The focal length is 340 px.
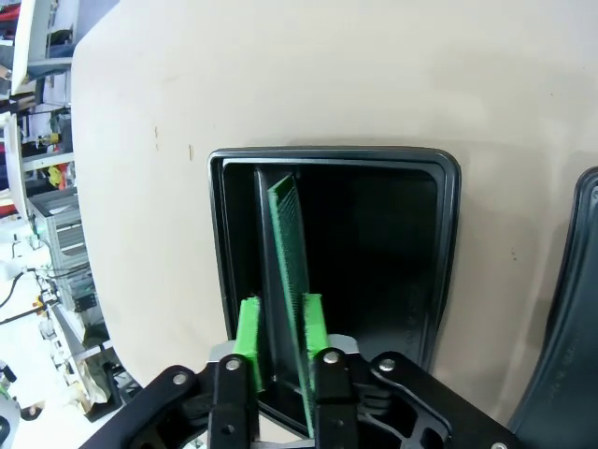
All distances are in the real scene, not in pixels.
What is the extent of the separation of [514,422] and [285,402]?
162 mm

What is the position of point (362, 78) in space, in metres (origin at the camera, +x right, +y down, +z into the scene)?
(0.030, -0.075, 0.153)

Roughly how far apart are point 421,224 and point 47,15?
62.04 inches

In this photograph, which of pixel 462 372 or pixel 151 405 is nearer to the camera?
pixel 151 405

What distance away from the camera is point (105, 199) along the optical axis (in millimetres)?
393

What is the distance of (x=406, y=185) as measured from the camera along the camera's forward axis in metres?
0.152

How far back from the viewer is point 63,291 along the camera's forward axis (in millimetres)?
1667

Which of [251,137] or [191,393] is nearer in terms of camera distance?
[191,393]

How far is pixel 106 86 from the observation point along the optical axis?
331mm

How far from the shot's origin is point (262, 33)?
0.595 feet

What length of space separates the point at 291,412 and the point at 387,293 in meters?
0.120

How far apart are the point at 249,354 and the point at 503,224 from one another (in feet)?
0.381

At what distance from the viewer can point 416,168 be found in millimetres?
123

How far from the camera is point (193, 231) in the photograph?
0.894ft

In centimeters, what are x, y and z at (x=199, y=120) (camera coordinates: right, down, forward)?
(-7.6, -8.3, 23.6)

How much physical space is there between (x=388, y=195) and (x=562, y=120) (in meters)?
0.089

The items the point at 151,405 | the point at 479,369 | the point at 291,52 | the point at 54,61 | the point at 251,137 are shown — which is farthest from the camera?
the point at 54,61

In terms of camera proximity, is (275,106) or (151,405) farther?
(275,106)

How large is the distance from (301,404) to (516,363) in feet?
0.496

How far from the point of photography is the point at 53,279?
5.267 feet

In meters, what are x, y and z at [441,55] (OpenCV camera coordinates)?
(0.062, -0.078, 0.126)

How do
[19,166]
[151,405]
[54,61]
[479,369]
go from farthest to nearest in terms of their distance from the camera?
[19,166] > [54,61] > [479,369] > [151,405]

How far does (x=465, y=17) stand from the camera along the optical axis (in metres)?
0.114
